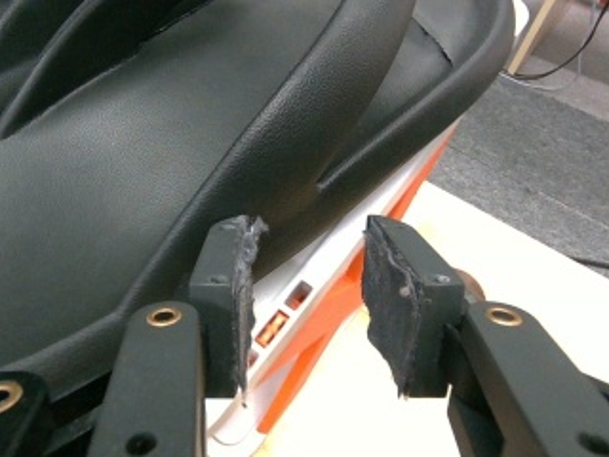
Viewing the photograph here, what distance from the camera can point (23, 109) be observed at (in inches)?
5.78

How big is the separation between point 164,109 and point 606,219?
1301 millimetres

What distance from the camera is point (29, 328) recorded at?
0.114 m

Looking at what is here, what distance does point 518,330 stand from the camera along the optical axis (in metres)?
0.066

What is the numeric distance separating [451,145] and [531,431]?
1.311 meters

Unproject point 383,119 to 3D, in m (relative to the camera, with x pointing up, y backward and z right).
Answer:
(0.039, -0.148, 0.028)

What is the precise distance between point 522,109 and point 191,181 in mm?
1453

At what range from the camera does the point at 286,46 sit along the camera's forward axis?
0.551 feet

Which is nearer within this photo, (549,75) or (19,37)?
(19,37)

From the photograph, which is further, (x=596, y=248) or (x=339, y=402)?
(x=596, y=248)

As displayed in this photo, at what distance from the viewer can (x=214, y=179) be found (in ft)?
0.311

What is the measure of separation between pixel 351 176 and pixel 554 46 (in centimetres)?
175.4

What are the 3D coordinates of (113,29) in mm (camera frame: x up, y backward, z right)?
(77, -155, -74)

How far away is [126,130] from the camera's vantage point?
0.484 ft

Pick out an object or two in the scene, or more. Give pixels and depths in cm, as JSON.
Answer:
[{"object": "sandal", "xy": [61, 219], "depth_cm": 13.4}]

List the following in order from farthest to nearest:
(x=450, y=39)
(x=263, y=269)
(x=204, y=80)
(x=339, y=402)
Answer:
1. (x=339, y=402)
2. (x=450, y=39)
3. (x=204, y=80)
4. (x=263, y=269)

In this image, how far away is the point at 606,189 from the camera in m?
1.192

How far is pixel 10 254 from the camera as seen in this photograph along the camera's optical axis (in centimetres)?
12.9
